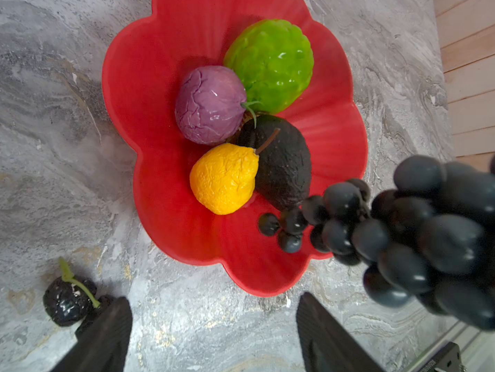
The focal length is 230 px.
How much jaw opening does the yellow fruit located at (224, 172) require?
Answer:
The yellow fruit located at (224, 172) is roughly 5.1 centimeters across.
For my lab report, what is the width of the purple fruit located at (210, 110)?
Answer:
The purple fruit located at (210, 110) measures 5.1 centimeters across.
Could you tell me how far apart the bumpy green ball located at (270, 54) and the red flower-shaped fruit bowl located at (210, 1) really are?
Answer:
Straight-line distance, the bumpy green ball located at (270, 54) to the red flower-shaped fruit bowl located at (210, 1): 6.7 centimeters.
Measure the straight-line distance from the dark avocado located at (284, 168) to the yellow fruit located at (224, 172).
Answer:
Going straight from the dark avocado located at (284, 168) to the yellow fruit located at (224, 172) covers 5.4 centimeters.
